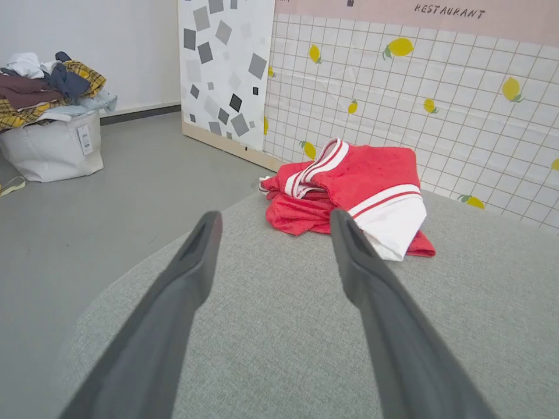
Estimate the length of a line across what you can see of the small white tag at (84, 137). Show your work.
True size ≈ 11.2 cm
Edges: (81, 125), (89, 153)
Apparent size = √((89 - 81)² + (153 - 125)²) = 29 px
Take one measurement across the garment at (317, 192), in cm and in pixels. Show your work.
True size ≈ 21.4 cm
Edges: (259, 185), (424, 207)
Apparent size = √((424 - 259)² + (207 - 185)²) = 166 px
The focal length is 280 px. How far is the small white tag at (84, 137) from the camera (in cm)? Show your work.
Distance from the camera = focal length × true size / apparent size = 280 × 11.2 / 29 = 108.1 cm
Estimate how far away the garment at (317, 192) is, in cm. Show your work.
Distance from the camera = focal length × true size / apparent size = 280 × 21.4 / 166 = 36.1 cm
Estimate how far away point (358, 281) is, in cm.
8.4
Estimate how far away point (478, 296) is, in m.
0.27
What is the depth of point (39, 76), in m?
0.95
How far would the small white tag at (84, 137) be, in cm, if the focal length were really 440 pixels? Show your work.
Distance from the camera = focal length × true size / apparent size = 440 × 11.2 / 29 = 169.9 cm
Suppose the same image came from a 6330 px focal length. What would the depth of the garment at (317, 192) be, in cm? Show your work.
Distance from the camera = focal length × true size / apparent size = 6330 × 21.4 / 166 = 816.0 cm
